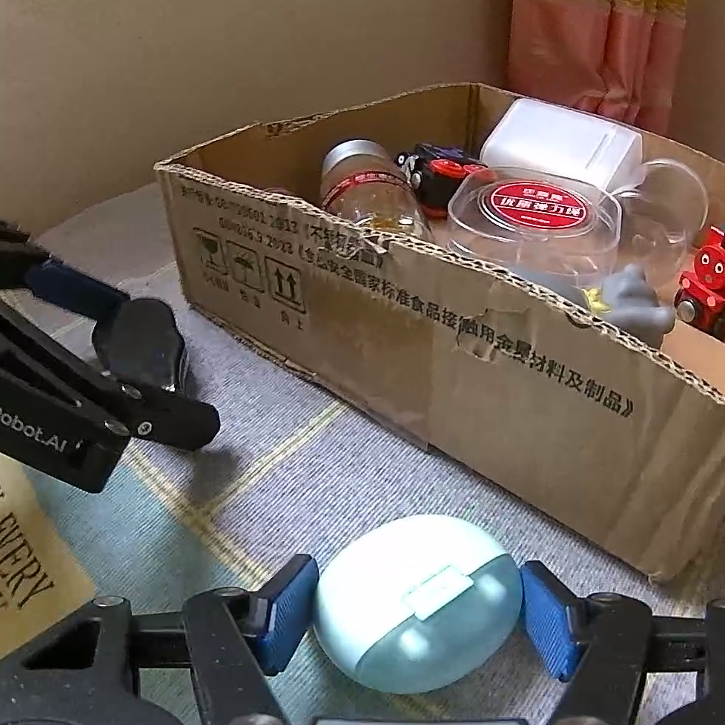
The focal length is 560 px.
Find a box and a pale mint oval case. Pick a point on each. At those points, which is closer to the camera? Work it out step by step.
Box: at (633, 443), depth ≈ 13.7 cm
Pale mint oval case: at (419, 600), depth ≈ 11.6 cm
Comparison: 11.6 < 13.7
Closer: pale mint oval case
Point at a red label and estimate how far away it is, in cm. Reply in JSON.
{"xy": [522, 202], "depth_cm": 21.9}
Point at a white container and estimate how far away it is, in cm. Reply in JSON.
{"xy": [539, 136], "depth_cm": 29.1}
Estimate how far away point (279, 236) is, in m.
0.176
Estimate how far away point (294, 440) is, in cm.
20.4
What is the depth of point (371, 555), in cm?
12.7
